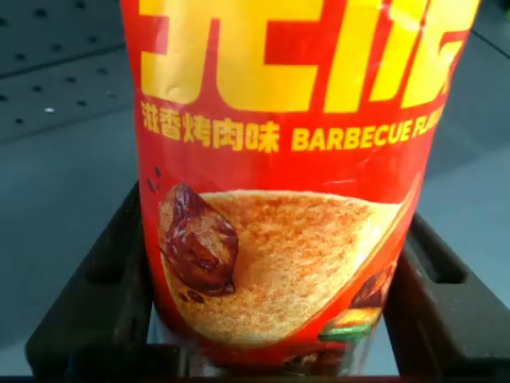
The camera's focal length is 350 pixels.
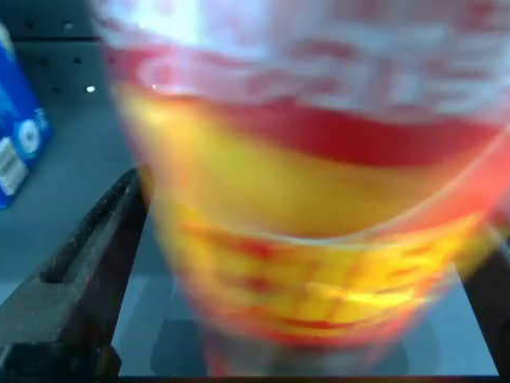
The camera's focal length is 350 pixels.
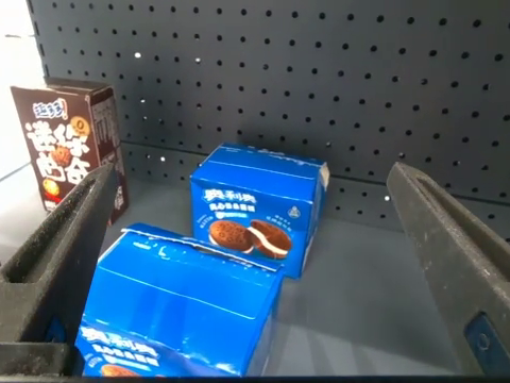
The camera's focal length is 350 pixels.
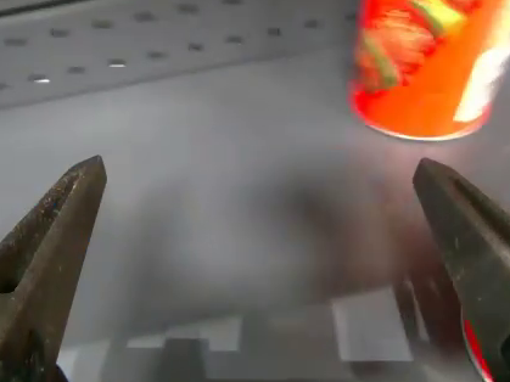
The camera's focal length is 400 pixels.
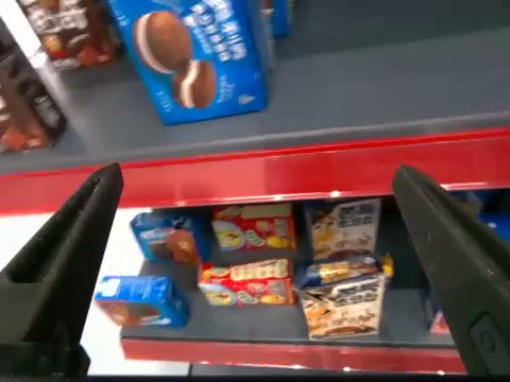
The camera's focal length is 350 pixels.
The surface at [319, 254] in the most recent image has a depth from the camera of 58 cm.
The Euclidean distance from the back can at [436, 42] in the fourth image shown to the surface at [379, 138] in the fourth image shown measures 5 cm.
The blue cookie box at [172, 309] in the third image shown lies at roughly 17 cm from the camera.
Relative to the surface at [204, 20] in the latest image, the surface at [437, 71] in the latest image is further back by 6 cm.
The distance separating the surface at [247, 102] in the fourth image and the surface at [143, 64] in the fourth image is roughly 7 cm.
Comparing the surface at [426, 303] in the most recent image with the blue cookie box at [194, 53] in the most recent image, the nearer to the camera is the blue cookie box at [194, 53] in the most recent image.
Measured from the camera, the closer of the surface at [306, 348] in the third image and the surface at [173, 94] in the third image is the surface at [306, 348] in the third image.
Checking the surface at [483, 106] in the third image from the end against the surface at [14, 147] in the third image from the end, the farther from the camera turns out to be the surface at [14, 147] in the third image from the end.
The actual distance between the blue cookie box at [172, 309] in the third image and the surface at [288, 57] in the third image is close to 26 cm.
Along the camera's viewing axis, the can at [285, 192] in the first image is 6 cm out.
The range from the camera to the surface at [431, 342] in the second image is 17 cm.
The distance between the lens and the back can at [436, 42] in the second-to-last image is 17 cm.
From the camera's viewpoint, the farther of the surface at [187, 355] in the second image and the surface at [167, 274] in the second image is the surface at [167, 274] in the second image.
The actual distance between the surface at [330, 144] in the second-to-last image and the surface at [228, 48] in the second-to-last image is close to 10 cm.
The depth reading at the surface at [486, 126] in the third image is 33 cm.
